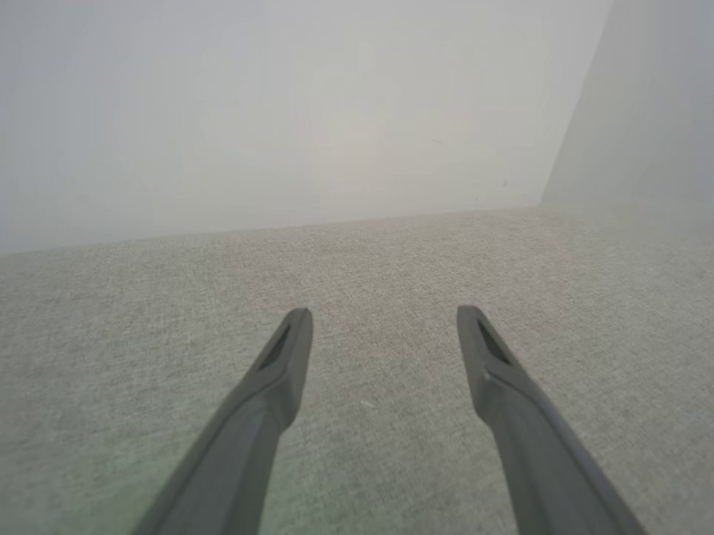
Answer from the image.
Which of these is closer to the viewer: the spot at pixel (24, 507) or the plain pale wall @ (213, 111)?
spot at pixel (24, 507)

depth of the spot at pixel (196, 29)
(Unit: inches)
13.2

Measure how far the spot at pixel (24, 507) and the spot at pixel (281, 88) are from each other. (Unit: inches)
15.1

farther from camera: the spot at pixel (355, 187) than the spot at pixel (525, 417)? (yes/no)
Yes

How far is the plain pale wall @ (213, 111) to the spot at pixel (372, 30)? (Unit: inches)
7.6

